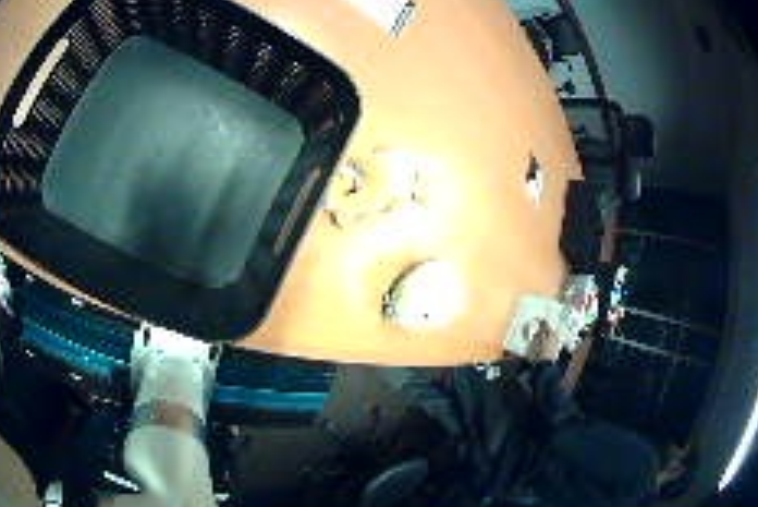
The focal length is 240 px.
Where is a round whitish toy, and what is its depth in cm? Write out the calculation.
Pixel: (423, 292)
Edge pixels: (423, 263), (423, 328)
Size in pixels = 328 − 263 = 65 px
Real size ≈ 11.6 cm
Distance from the camera = focal length × real size ÷ size in pixels = 240 × 11.6 ÷ 65 = 42.8 cm
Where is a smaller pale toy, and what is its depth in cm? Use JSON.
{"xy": [393, 184], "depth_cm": 33.0}
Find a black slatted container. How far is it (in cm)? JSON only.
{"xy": [178, 125], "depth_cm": 24.8}
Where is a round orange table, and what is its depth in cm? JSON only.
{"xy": [455, 119], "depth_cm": 50.1}
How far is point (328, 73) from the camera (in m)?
0.217
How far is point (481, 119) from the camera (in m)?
0.555
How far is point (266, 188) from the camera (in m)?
0.324
